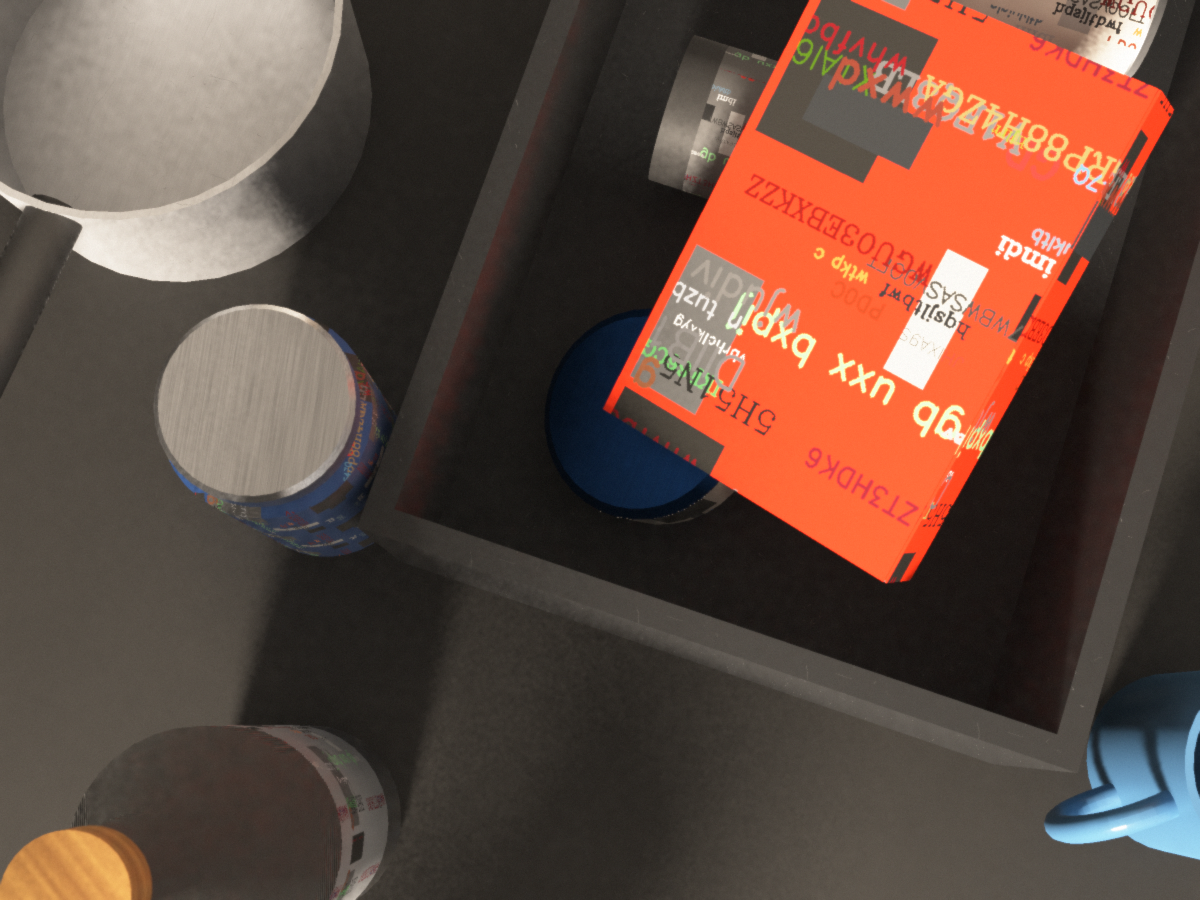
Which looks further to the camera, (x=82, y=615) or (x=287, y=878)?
(x=82, y=615)

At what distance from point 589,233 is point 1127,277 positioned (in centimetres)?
22.7

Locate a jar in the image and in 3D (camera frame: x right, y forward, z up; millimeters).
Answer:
[275,425], at (-107, 530, 8)

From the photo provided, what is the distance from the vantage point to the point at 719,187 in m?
0.59

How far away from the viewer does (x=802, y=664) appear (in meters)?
0.55

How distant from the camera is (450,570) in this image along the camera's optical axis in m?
0.62

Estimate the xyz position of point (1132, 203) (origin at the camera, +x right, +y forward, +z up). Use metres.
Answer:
(0.232, 0.698, 0.107)

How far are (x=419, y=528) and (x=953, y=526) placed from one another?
0.24m

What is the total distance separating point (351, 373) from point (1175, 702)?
31.8cm

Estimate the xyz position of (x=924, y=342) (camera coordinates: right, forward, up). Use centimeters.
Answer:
(11.2, 55.3, 3.7)

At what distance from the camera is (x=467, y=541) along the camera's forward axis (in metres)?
0.56

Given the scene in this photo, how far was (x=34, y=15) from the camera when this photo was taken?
713 mm

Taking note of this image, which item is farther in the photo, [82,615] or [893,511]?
[82,615]

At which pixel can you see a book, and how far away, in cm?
(884, 266), 56.1 cm

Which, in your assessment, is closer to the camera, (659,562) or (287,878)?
(287,878)

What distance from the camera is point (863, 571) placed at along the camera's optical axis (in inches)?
26.43

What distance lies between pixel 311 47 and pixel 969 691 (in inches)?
15.66

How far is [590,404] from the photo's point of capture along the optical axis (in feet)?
2.11

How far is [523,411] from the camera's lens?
683 mm
